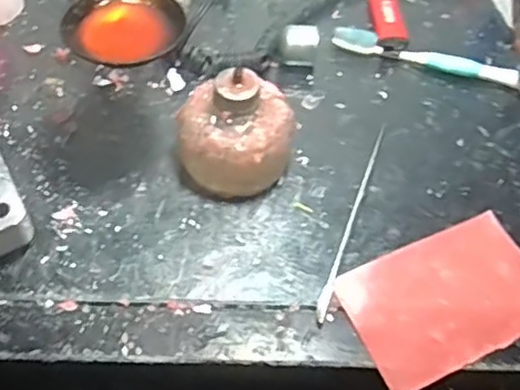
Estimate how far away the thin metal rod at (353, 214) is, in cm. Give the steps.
Edges: (380, 128), (318, 325)
Physical size ≈ 13.6 cm
Apparent size = √((380 - 318)² + (325 - 128)²) = 207 px
Focal length ≈ 650 px
Distance = focal length × physical size / apparent size = 650 × 13.6 / 207 = 42.7 cm
